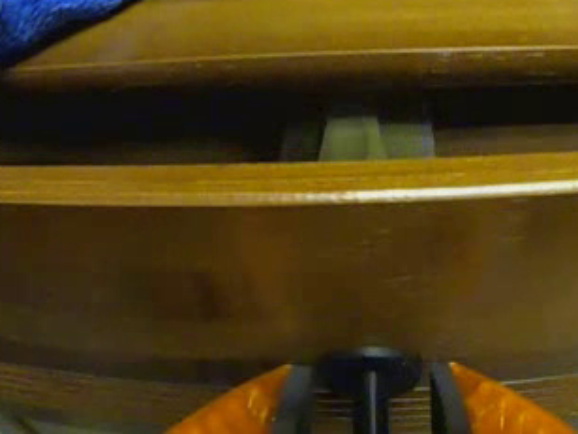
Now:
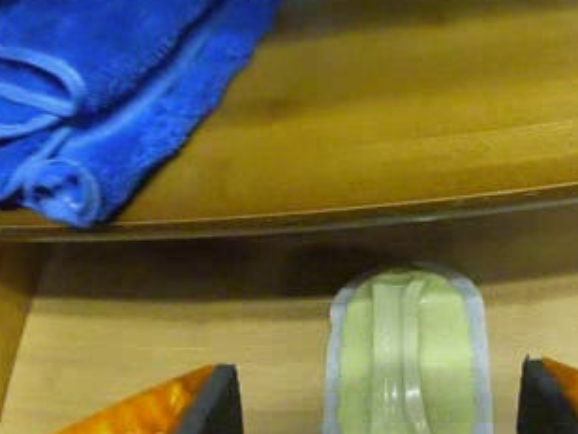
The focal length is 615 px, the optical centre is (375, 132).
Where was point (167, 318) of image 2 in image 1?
hidden
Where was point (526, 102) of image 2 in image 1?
out of view
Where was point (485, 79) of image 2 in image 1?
out of view
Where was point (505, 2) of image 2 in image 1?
out of view
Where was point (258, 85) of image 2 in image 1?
out of view
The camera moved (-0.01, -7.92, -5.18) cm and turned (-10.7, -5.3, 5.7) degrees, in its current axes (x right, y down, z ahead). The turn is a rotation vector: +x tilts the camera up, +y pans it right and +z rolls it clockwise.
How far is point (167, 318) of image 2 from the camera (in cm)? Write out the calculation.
In image 1: hidden, so can't triangulate
Depth ≈ 31.8 cm
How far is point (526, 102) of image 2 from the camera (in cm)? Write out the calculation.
In image 1: out of view, so can't triangulate
Depth ≈ 22.9 cm
